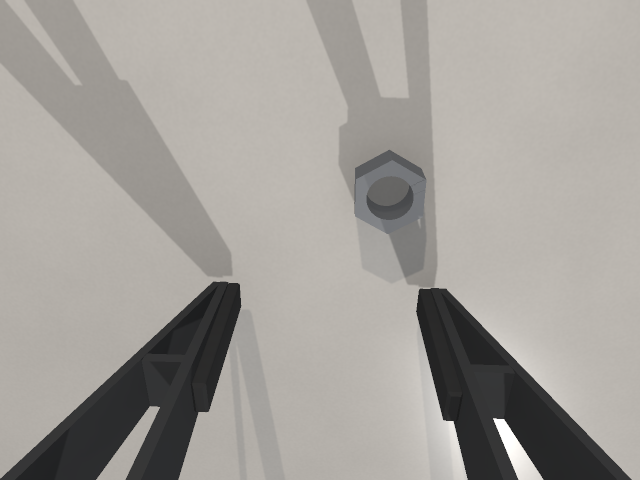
<question>Tell me the distance from the camera to the point at (256,302). In centimeters, please. Return JSON.</question>
<answer>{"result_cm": 11.1}</answer>
<question>Can you tell if the nut at pixel (395,211) is more than 4.3 centimetres away from the camera? Return JSON.</question>
<answer>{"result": true}</answer>
<question>which is nearer, the point at (67,252) or the point at (280,455)
Return JSON.</question>
<answer>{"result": "point at (67,252)"}</answer>
<question>Work out which of the point at (462,13) and the point at (283,341) is closer to the camera. Return JSON.</question>
<answer>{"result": "point at (462,13)"}</answer>
